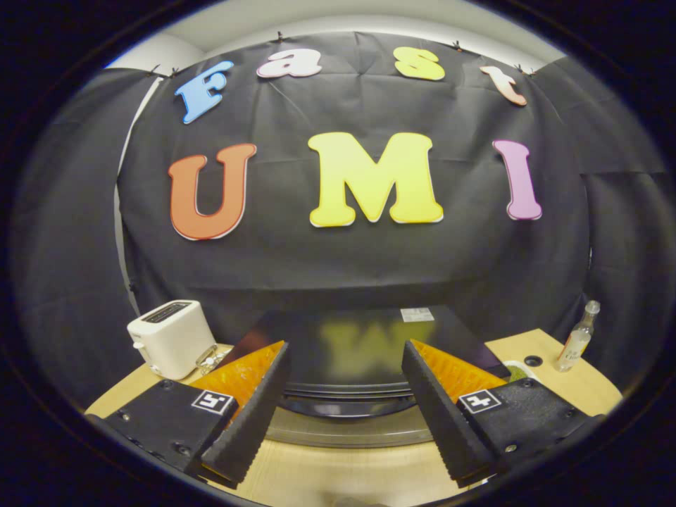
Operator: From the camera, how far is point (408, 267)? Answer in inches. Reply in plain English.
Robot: Close to 21.7 inches.
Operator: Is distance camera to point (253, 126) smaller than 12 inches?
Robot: No
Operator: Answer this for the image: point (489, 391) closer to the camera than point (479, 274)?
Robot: Yes
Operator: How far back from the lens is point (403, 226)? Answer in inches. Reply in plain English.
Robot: That's 21.7 inches.
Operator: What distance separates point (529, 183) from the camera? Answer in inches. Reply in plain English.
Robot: Roughly 18.4 inches from the viewpoint.
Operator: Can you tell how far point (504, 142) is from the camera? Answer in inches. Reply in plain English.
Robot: It's roughly 18.6 inches from the lens.
